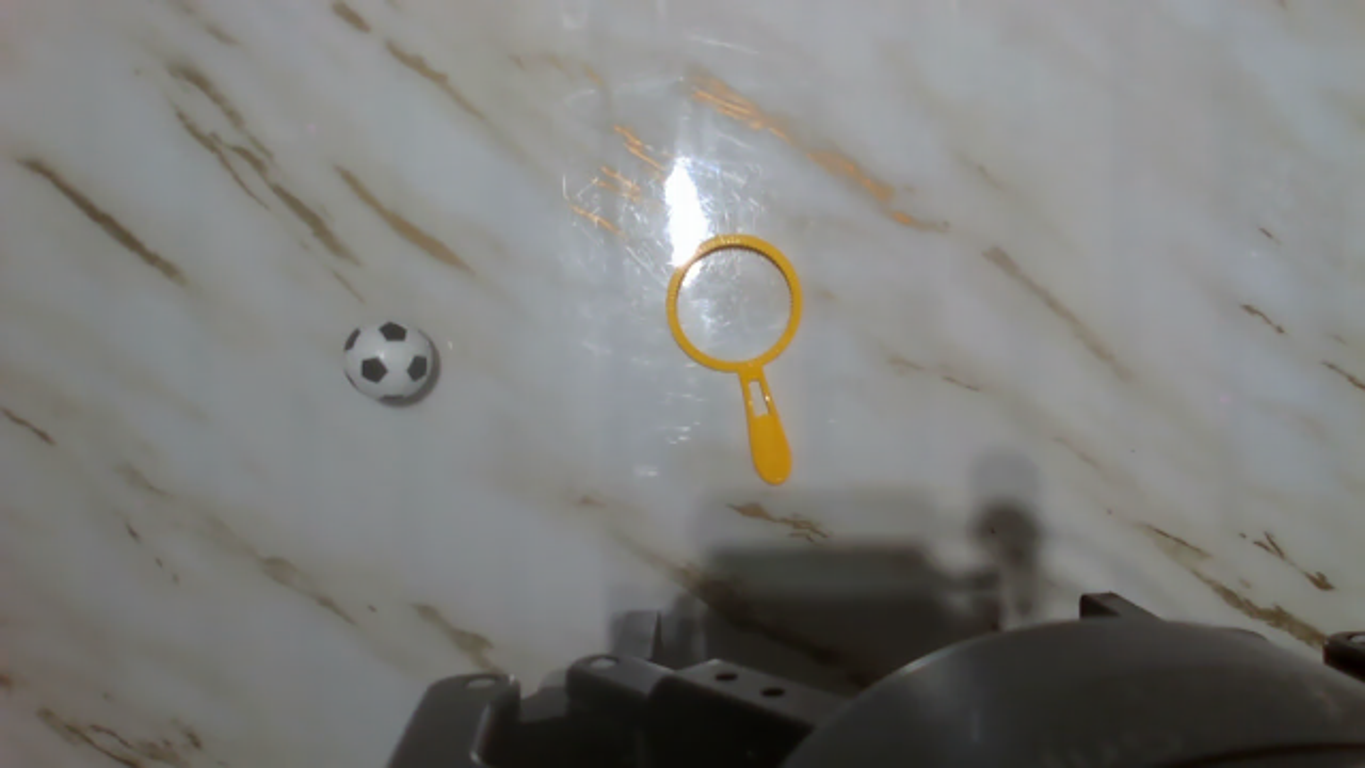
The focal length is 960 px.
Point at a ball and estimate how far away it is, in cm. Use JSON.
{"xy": [391, 353], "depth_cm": 39.4}
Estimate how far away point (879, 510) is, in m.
0.43
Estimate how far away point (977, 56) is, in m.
0.42
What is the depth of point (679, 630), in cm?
43.0
